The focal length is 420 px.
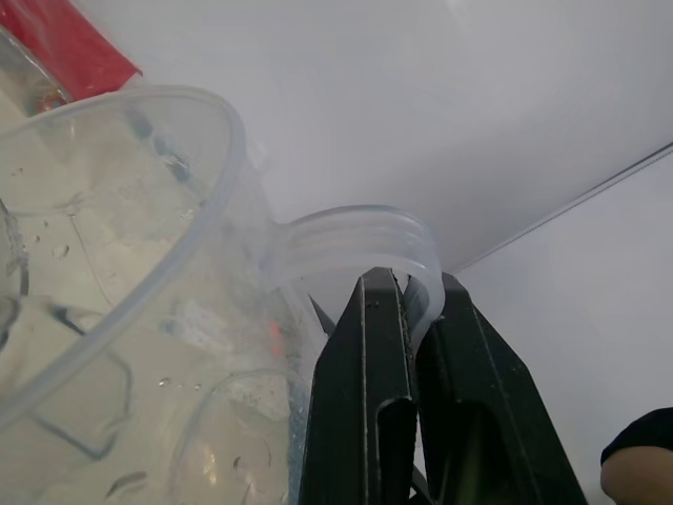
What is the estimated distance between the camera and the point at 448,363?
2.53 inches

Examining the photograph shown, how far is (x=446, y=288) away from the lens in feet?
0.27

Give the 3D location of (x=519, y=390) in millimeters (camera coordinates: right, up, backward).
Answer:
(28, -21, -61)

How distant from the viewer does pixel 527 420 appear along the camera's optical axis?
0.06 meters

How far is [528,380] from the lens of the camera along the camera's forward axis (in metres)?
0.07

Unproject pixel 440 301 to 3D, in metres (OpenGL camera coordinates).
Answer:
(0.019, -0.009, -0.074)

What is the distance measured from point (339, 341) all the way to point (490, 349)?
2.4 centimetres

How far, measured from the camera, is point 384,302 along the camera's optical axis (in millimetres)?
73

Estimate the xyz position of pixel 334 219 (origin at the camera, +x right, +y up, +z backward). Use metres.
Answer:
(0.000, 0.006, -0.076)

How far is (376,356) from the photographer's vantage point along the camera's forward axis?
2.49 inches

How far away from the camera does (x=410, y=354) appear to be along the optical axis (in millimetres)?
65

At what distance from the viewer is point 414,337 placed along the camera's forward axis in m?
0.07

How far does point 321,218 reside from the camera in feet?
0.27
